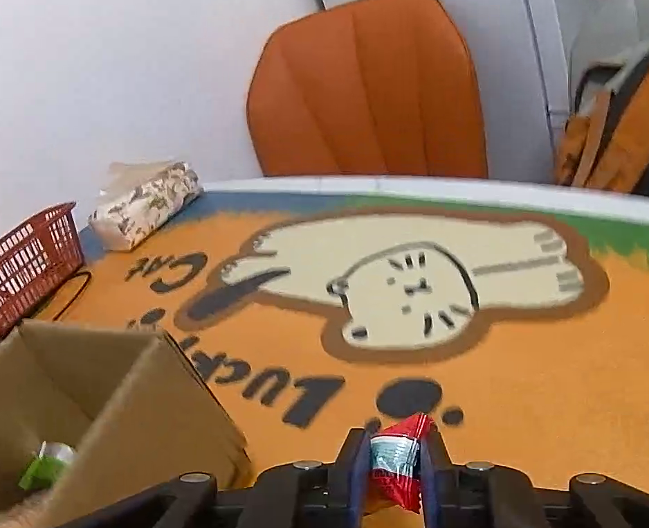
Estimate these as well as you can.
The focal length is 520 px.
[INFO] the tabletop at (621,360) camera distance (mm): 238
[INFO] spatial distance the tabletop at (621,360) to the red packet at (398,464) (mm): 179
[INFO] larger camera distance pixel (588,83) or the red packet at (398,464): pixel (588,83)
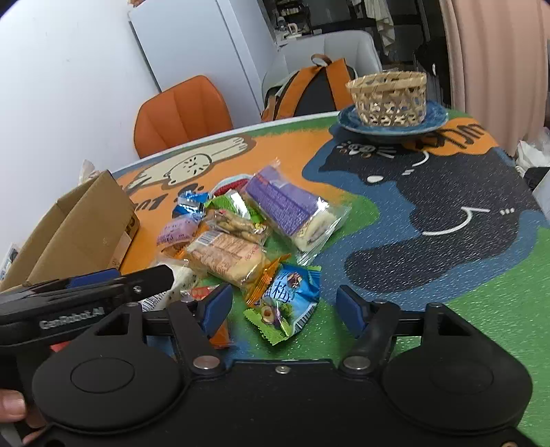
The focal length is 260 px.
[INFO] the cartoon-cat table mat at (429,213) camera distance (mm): 202
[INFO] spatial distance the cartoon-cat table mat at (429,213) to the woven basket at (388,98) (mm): 154
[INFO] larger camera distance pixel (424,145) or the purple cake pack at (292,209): pixel (424,145)
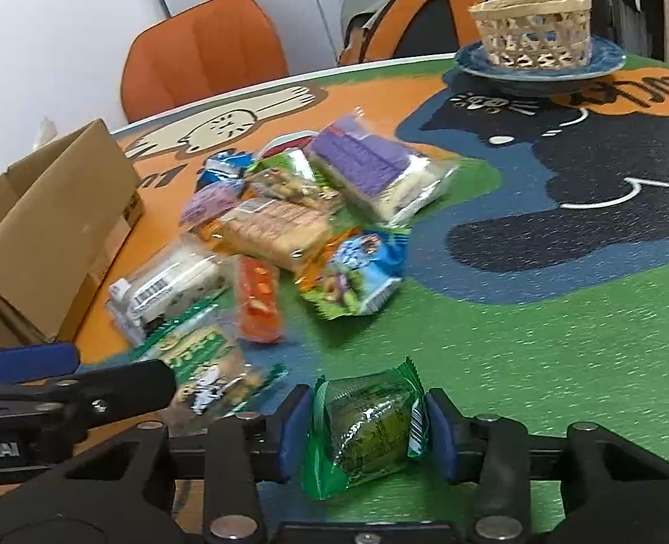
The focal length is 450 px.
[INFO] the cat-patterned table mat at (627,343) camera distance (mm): 157
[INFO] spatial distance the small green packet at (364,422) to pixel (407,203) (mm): 158
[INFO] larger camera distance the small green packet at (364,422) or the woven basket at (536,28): woven basket
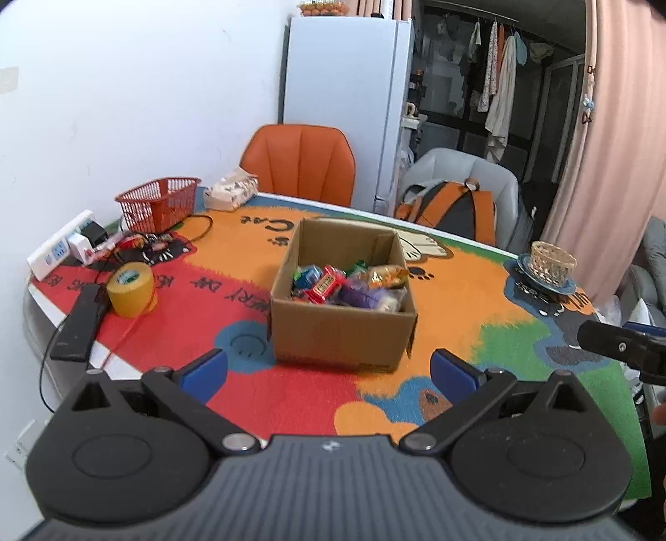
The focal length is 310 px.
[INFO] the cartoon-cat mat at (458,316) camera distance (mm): 473
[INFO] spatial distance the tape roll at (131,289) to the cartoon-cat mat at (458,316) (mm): 501
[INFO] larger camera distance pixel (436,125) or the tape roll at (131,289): pixel (436,125)
